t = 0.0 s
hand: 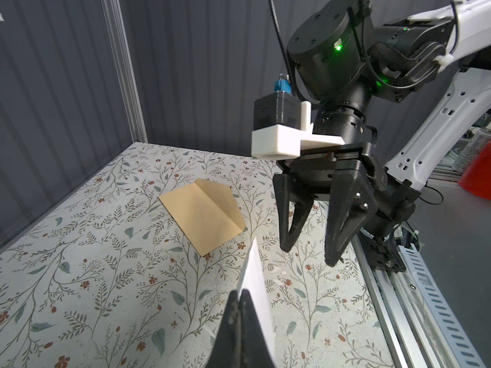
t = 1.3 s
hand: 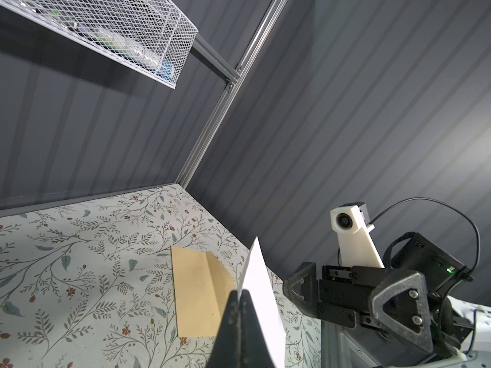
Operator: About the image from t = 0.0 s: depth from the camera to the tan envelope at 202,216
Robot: Roughly 502 mm.
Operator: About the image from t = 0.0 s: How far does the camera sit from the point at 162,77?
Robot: Its depth is about 679 mm.
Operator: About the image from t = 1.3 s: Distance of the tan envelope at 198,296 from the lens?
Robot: It's 489 mm away.
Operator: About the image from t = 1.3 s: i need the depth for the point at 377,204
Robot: About 653 mm.
